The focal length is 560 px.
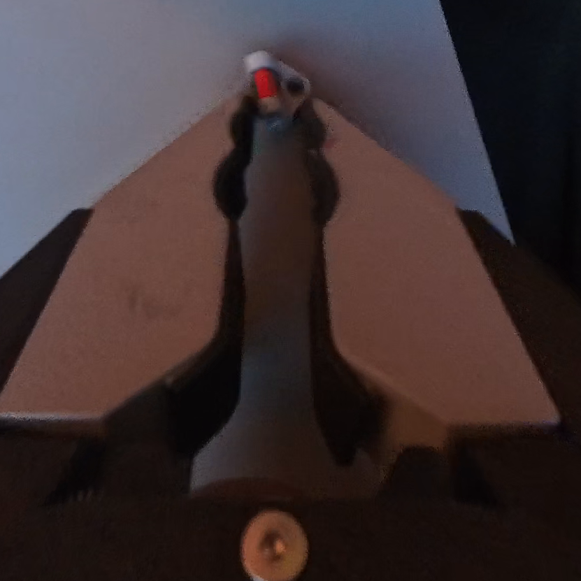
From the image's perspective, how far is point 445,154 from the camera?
0.500ft

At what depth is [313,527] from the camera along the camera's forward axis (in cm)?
5.8

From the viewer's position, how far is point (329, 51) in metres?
0.149

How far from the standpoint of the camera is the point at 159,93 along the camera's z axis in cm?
14.5

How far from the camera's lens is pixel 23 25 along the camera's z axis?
141mm

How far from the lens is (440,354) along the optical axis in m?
0.076
